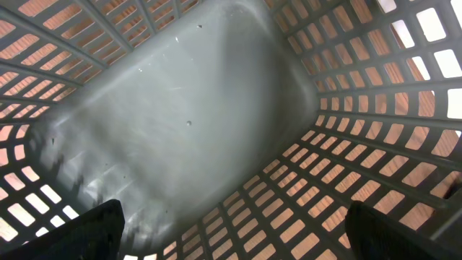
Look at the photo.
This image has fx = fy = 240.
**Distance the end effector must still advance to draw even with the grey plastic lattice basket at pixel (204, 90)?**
0.247 m

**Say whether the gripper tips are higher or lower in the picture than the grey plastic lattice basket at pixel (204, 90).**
Lower

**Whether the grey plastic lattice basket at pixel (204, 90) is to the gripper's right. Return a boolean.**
False

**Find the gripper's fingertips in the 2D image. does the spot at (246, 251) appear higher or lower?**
Lower

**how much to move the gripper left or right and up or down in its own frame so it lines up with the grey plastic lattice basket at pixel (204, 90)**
Left: 0.039 m, then down: 0.022 m

